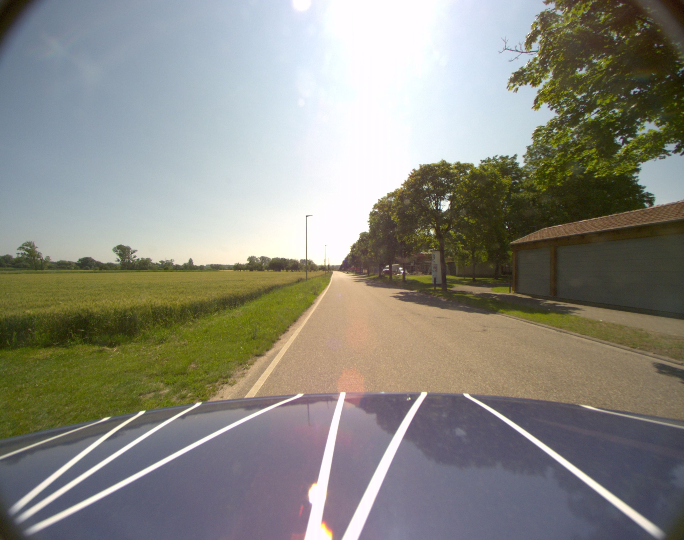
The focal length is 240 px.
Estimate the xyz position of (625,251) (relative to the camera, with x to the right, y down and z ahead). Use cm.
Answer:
(1092, -82, 929)

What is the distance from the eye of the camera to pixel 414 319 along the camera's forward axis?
8.01 metres

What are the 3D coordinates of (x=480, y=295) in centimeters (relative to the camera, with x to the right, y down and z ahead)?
(871, 147, 1526)

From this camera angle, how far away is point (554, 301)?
12.0m

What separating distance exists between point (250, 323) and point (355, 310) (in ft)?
13.9

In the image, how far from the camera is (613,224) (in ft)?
35.1

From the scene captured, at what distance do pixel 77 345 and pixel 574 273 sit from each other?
1787 centimetres

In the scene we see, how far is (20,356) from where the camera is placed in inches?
193

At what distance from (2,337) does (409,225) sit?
1597cm

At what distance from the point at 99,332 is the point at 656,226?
54.7 feet

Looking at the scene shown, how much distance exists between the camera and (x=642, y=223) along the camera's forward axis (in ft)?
29.8

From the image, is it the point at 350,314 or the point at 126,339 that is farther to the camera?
the point at 350,314

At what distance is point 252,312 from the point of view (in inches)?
327

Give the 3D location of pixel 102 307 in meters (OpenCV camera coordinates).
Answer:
(-6.81, 0.97, 6.80)

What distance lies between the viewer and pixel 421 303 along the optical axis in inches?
461

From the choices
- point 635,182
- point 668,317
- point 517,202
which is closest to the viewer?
point 668,317

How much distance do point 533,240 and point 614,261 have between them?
4719 mm

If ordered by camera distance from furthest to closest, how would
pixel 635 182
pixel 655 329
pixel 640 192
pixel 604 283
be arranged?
pixel 635 182 → pixel 640 192 → pixel 604 283 → pixel 655 329

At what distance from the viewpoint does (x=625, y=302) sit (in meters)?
9.28

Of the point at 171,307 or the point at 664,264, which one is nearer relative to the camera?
the point at 171,307

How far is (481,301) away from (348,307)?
721cm

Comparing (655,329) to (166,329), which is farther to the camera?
(655,329)

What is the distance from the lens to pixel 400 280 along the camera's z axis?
111ft
